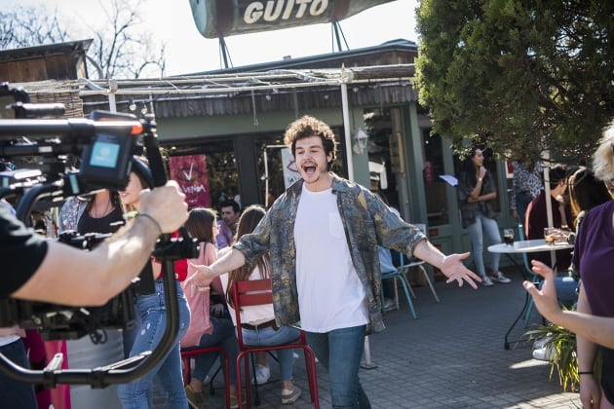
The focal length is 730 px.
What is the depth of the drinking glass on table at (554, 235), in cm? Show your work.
Opposite edges: (544, 235), (568, 236)
Physical span ≈ 22.8 cm
Span in pixels = √((568 - 544)² + (236 - 235)²) = 24 px
Depth = focal length × physical span / span in pixels = 730 × 22.8 / 24 = 693.5 cm
